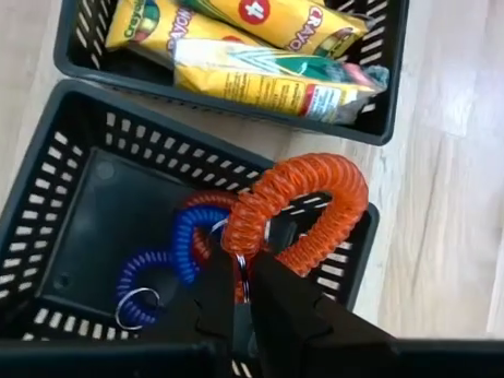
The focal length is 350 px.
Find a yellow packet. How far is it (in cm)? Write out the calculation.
Pixel: (315, 87)
Edge pixels: (175, 64), (369, 97)
Size in pixels = √((369 − 175)² + (97 − 64)²) = 197 px
Actual size ≈ 8.8 cm
Distance from the camera = focal length × actual size / size in pixels = 350 × 8.8 / 197 = 15.6 cm
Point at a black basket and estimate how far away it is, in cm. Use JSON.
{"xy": [117, 162], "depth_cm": 19.1}
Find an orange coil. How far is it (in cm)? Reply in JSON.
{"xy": [315, 173], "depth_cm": 9.6}
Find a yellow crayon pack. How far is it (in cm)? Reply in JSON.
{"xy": [153, 22], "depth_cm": 17.0}
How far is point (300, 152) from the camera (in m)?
0.219
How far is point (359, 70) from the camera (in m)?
0.157
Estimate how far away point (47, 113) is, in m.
0.134
